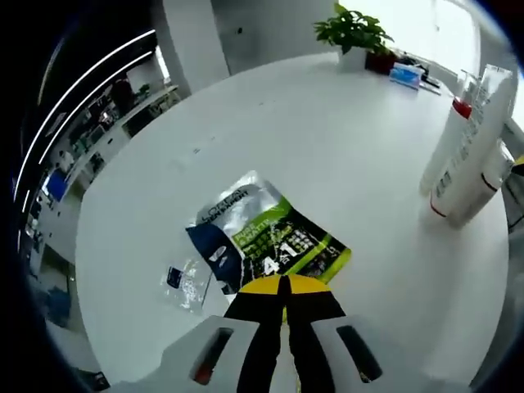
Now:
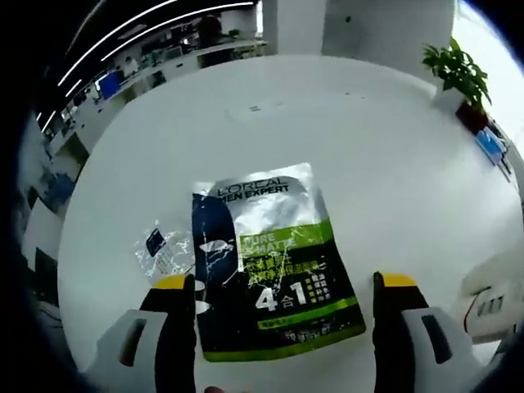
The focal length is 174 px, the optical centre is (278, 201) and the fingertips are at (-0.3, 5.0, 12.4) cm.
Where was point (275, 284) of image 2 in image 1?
[270, 252]
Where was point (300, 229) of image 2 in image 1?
[268, 212]
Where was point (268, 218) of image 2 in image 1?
[243, 216]
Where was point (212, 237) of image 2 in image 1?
[214, 249]
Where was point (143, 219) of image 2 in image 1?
[153, 268]
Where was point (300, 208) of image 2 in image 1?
[262, 200]
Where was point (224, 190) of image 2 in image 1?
[206, 215]
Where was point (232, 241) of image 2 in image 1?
[228, 242]
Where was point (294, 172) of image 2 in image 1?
[246, 180]
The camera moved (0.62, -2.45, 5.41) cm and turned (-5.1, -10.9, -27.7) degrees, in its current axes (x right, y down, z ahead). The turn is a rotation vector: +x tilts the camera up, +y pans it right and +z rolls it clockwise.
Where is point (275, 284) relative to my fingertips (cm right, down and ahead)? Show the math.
Match in image 1: (270, 252)
Lens distortion: too large to triangulate
Depth ≈ 11.1 cm
Right of the camera ≈ -0.2 cm
Down from the camera ≈ 5.8 cm
Offset = (right, down, depth) − fingertips = (-0.2, 5.8, 11.1) − (-0.3, 5.0, 12.4) = (0.1, 0.8, -1.3) cm
Between the fingers? yes
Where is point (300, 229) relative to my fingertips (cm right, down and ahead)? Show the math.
Match in image 1: (268, 212)
Lens distortion: small
With the camera's turn undone = (268, 212) rotated by (5.1, 10.9, 27.7) degrees = (300, 199)
Shift in y = 199 − 229 = -30 px
Pixels from centre = 199 − 201 = -2 px
Depth = (focal length × move down − pixels from centre × move ahead) ÷ shift = (174 × (-2.45) − (-2) × 5.41) ÷ (-30) = (-426.3 − (-10.82)) ÷ (-30) = -415.48 ÷ (-30) = 13.8 cm
Right of the camera = (x − centre x) × depth ÷ focal length = (300 − 278) × 13.8 ÷ 174 = 1.7 cm
Down from the camera = (y − centre y) × depth ÷ focal length = (229 − 201) × 13.8 ÷ 174 = 2.2 cm
Offset = (right, down, depth) − fingertips = (1.7, 2.2, 13.8) − (-0.3, 5.0, 12.4) = (2.0, -2.8, 1.4) cm
Between the fingers? no
